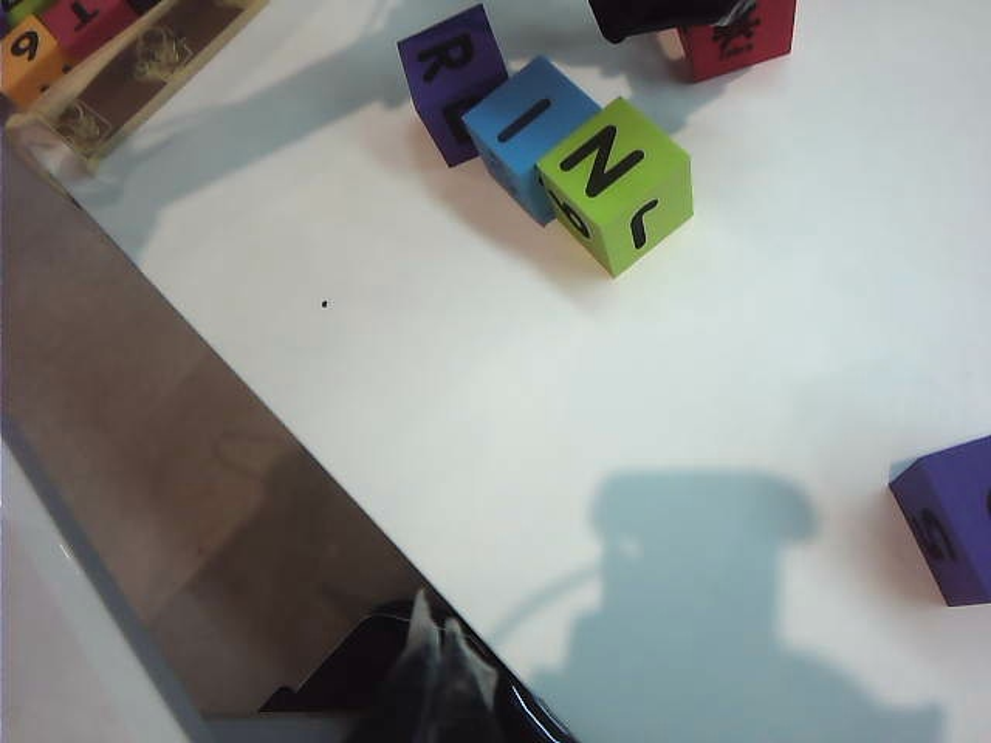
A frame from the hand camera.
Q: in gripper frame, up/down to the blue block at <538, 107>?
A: up 0.5 inches
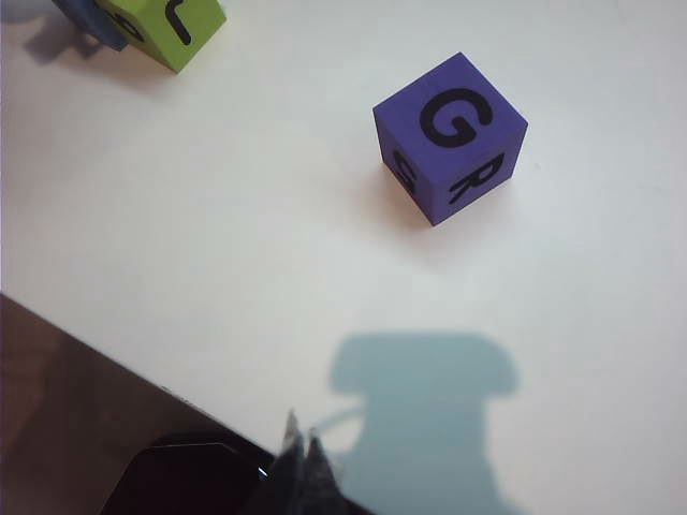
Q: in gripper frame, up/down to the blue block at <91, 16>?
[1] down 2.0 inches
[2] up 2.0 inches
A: 2
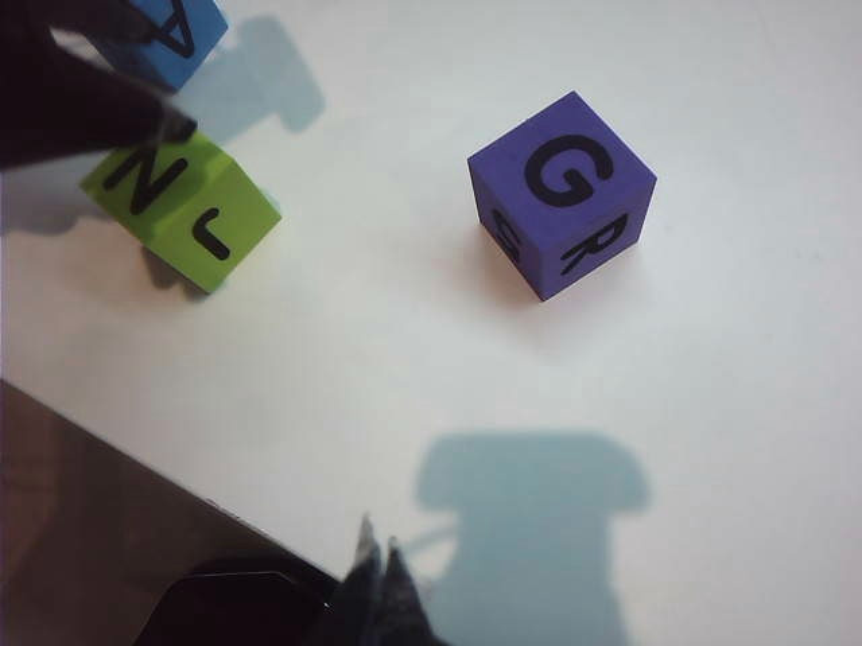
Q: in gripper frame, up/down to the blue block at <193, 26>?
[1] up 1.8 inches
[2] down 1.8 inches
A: 1
